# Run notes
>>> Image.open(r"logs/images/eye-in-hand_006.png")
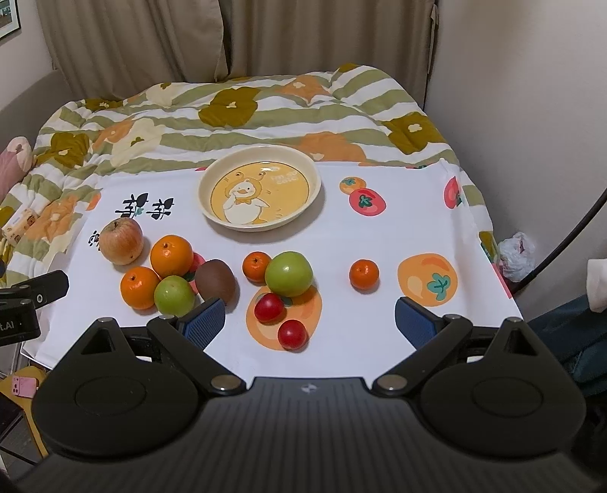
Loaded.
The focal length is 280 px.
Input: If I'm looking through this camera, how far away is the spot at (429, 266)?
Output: 371 millimeters.
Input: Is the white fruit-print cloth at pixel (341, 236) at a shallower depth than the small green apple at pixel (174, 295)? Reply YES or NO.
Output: NO.
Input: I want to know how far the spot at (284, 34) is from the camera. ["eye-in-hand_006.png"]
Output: 1144 millimeters.
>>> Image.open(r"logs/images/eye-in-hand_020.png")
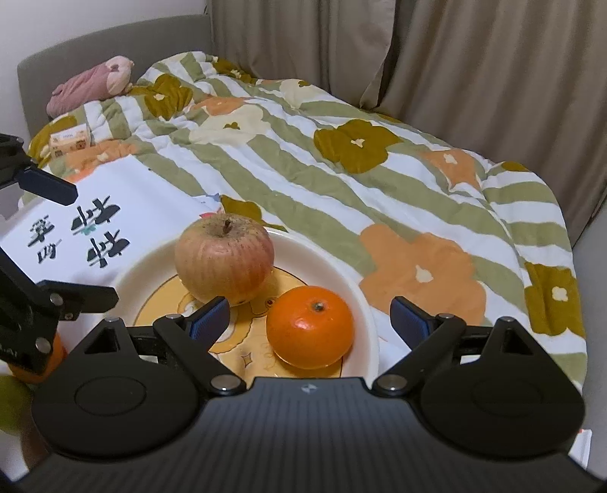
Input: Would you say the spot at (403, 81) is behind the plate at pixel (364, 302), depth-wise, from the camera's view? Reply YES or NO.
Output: YES.
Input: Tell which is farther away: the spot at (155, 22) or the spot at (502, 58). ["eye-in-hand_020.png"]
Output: The spot at (155, 22).
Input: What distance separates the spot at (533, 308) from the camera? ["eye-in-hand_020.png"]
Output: 443 millimeters.
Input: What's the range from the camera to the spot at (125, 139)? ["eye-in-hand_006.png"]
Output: 940 millimeters.
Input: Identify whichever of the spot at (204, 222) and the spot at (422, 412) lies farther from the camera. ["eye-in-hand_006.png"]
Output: The spot at (204, 222).
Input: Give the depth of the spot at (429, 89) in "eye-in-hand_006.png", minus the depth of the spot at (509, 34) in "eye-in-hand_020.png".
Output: 646 millimeters.
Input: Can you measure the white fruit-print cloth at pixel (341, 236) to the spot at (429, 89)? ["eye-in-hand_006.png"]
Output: 1308 millimeters.
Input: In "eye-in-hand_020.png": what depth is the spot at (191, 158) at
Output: 730 millimeters.
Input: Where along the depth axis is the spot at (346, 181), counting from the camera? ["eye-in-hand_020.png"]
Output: 695 millimeters.
